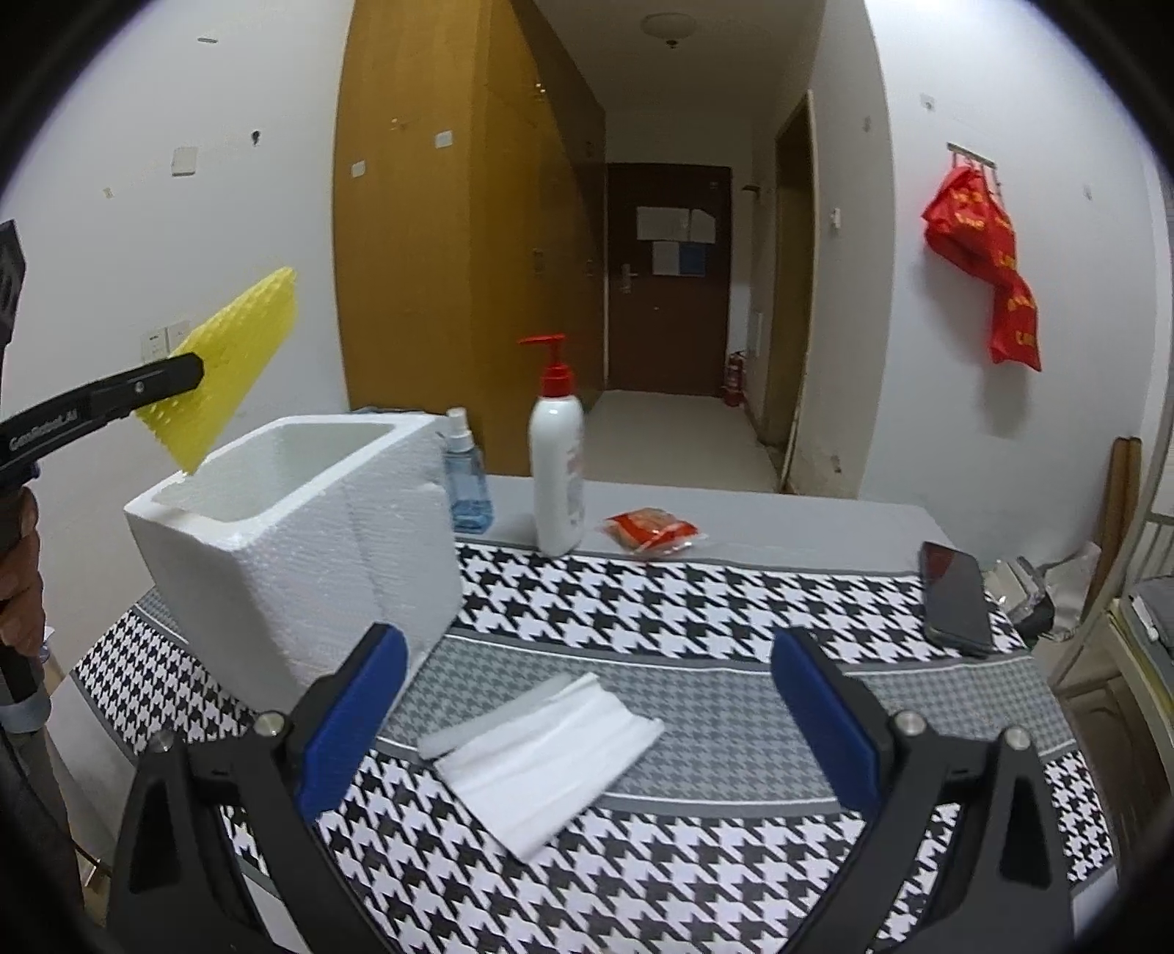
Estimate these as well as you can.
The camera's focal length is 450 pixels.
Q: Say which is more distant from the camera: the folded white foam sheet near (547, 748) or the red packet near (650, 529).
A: the red packet
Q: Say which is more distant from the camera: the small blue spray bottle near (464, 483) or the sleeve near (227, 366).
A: the small blue spray bottle
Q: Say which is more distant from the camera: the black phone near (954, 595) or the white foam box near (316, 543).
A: the black phone
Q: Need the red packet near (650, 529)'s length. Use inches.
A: 3.9 inches
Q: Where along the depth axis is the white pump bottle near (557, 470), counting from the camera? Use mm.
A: 382 millimeters
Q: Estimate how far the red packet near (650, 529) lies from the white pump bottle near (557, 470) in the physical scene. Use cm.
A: 10.8 centimeters
